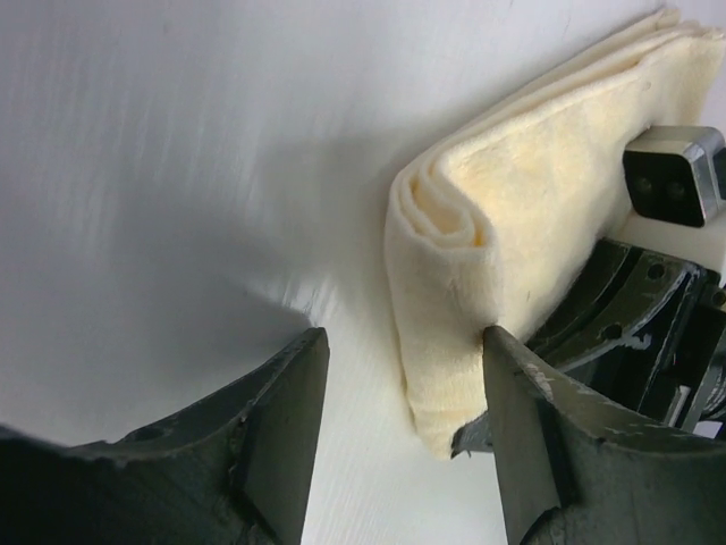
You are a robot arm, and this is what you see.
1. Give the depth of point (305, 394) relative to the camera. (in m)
Close to 0.12 m.
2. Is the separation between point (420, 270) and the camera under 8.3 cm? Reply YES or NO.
NO
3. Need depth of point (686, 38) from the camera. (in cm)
Its depth is about 21 cm.
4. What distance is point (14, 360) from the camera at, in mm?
It's roughly 103 mm from the lens.
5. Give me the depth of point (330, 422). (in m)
Around 0.17 m.
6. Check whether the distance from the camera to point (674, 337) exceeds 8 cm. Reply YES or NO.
YES
